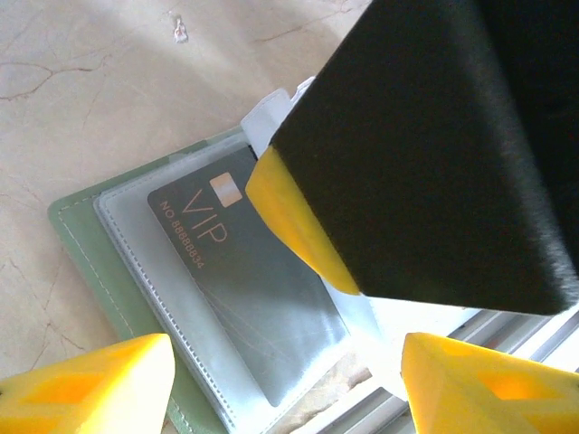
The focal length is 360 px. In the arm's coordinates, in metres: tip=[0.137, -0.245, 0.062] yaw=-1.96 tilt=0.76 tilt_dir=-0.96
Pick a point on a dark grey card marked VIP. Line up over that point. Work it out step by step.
Dark grey card marked VIP: pixel (243, 289)
Where the gripper would land: (236, 332)
Offset right in the image ≈ 0.001 m
Offset up in the image ≈ 0.016 m
Image right, in the arm's axes = (cos(yaw), sin(yaw)) = (cos(-1.96), sin(-1.96)) = (-0.379, -0.925)
Image up, in the arm's axes = (-sin(yaw), cos(yaw)) = (0.925, -0.379)
Move = offset right × image right + offset up × image up = 0.001 × (-0.379, -0.925) + 0.016 × (0.925, -0.379) = (0.014, -0.007) m
New position = tip + move = (0.137, -0.245) + (0.014, -0.007) = (0.151, -0.252) m
Length of the move = √(0.014² + (-0.007)²) = 0.016 m
Already lined up (within 0.02 m)? 0.016 < 0.02, so yes
